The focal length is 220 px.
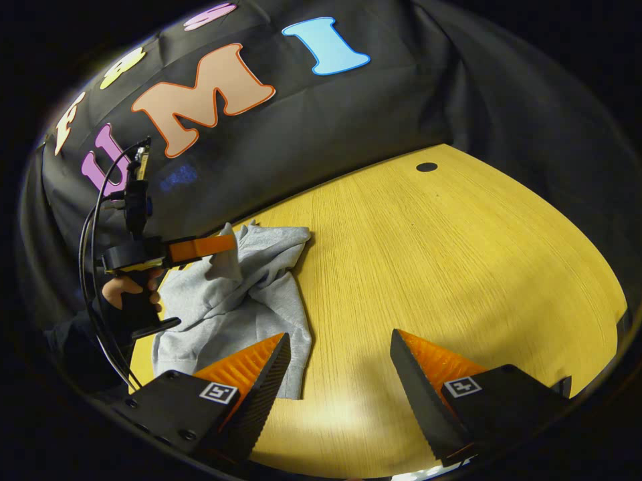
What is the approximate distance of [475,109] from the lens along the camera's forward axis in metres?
0.429

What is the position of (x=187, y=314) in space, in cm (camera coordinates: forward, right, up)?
(37.7, -29.4, -17.8)

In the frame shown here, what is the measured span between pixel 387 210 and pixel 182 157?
2.008 feet

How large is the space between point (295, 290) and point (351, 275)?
0.093m

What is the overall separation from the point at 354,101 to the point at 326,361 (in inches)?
25.75

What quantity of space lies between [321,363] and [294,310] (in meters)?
0.096

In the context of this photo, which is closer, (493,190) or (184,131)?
(493,190)

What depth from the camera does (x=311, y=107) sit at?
480 millimetres

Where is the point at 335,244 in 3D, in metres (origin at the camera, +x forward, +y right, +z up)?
(0.403, 0.027, -0.008)

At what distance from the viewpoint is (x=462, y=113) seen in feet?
1.494

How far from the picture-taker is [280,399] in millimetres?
202

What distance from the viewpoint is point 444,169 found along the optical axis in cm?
44.7

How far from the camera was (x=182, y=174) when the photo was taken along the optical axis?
55.4 cm

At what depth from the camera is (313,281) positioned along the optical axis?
351 millimetres

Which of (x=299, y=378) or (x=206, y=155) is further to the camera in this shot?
(x=206, y=155)

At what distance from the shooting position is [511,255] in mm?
213

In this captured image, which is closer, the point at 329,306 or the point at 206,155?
the point at 329,306

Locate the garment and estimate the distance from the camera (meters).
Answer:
(241, 308), 0.361 meters

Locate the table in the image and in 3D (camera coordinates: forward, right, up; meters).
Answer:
(456, 254), at (0.266, 0.195, -0.022)
